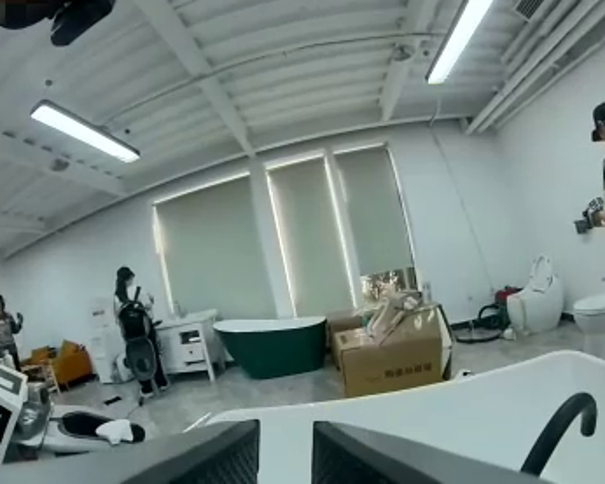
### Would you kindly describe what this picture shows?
A wide-angle view of a bright white-walled room with bathtubs, toilets, a cardboard box, a white cabinet and a few people, with dark gripper parts at the bottom edge.

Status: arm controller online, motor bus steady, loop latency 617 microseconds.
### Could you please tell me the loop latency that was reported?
617 microseconds

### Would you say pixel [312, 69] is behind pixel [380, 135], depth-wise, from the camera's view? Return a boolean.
false

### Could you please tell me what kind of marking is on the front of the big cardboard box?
A line of dark printed characters

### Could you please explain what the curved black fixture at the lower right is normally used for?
It looks like a faucet, which is normally used to run water into a tub.

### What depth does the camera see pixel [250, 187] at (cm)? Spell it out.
three hundred fifty-nine centimetres

